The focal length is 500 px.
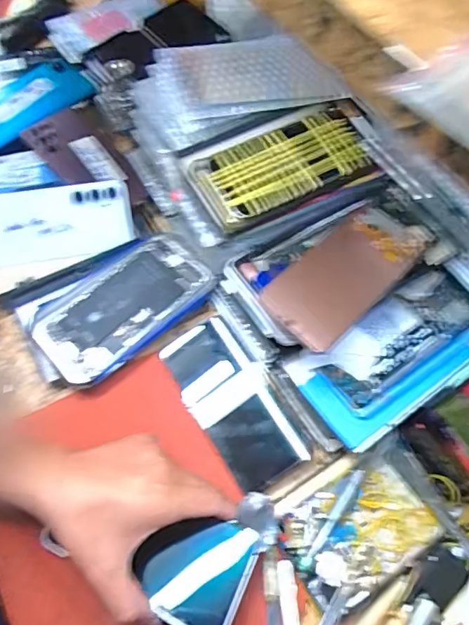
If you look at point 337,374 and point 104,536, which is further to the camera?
point 337,374

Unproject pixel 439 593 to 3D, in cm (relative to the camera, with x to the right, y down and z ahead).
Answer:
(15.9, 21.8, 41.0)

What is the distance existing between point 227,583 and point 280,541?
6.7cm

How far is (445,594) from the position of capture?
1.343ft

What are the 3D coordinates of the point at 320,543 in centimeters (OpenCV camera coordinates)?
(6.9, 18.7, 42.3)

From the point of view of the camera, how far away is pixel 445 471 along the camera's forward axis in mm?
442

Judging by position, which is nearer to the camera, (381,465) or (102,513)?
(102,513)

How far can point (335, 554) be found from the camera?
427 mm

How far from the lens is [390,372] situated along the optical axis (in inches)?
17.96

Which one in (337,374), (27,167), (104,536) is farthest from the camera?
(27,167)

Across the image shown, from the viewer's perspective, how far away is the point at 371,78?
5.08 inches

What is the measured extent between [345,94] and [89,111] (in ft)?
0.974

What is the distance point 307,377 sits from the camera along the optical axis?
1.517 ft

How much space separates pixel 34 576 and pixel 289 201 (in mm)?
369

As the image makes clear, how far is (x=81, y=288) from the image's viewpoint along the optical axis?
1.630 ft

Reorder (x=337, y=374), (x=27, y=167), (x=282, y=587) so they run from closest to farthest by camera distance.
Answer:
(x=282, y=587), (x=337, y=374), (x=27, y=167)

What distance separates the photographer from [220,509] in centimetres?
39.1

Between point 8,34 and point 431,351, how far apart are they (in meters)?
0.660

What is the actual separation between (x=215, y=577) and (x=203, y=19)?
628 millimetres

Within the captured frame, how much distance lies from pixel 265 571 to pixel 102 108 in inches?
19.23

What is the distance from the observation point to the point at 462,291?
48.9 cm

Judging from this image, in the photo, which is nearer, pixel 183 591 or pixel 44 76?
pixel 183 591

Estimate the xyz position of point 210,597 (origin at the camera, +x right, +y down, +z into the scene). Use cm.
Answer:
(-1.7, 20.5, 37.6)
